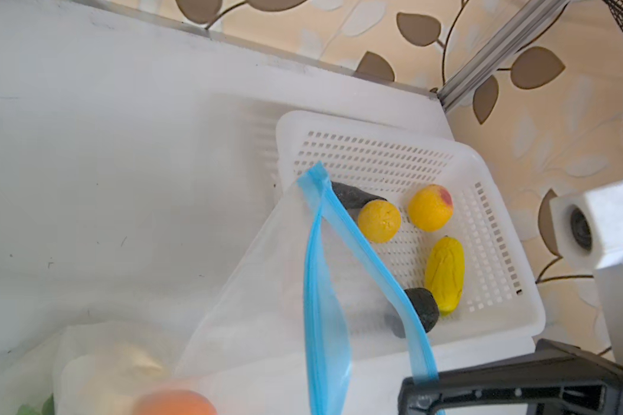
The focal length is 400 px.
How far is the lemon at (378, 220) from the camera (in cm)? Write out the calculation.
Physical size ≈ 5.3 cm
Edges: (364, 206), (394, 236)
Size in the image = sqrt((394 - 364)^2 + (236 - 206)^2) = 42 px
Depth = focal length * physical size / size in the image = 400 * 5.3 / 42 = 50.5 cm
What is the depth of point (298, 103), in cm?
59.7
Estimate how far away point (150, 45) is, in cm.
50.1
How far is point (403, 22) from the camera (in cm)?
66.7
